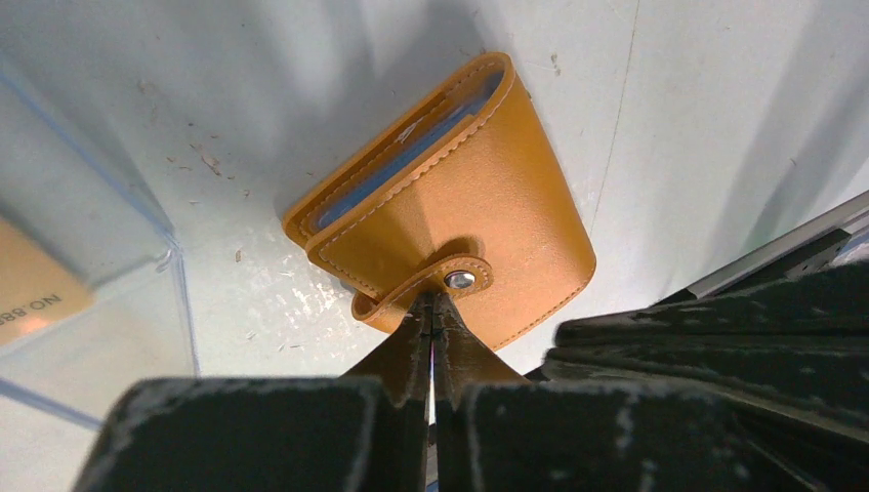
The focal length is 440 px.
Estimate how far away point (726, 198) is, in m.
0.24
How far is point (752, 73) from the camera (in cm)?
17.9
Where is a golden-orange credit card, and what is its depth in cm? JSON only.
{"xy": [43, 294], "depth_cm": 10.1}
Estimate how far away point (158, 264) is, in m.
0.11
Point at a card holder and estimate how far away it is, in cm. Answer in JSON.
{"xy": [445, 207], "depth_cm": 12.5}
